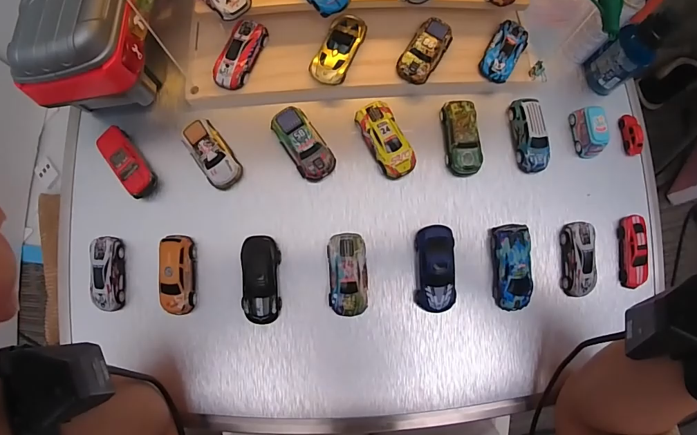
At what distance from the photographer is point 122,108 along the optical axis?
35.8 centimetres

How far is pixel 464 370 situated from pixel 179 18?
414 mm

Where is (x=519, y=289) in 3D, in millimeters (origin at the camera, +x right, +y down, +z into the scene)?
(141, 62, 329)

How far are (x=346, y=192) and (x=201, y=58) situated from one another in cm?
17.8

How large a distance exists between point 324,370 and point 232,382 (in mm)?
78

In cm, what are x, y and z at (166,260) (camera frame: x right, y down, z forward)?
(-14.5, 3.7, 31.8)

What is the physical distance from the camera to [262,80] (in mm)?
346

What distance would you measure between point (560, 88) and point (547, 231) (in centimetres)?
14.2

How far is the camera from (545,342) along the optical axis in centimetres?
34.2

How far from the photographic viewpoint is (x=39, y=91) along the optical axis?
0.853ft

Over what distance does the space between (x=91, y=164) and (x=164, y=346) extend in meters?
0.19

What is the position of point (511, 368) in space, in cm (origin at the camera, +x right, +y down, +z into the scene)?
(14.4, 13.6, 33.9)

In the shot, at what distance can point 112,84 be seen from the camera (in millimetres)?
271

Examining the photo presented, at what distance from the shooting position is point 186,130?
1.096 ft

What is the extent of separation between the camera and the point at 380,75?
352mm

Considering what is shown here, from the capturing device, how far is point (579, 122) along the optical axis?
1.136 feet

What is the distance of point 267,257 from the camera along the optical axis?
0.33 metres

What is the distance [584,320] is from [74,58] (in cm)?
47.4
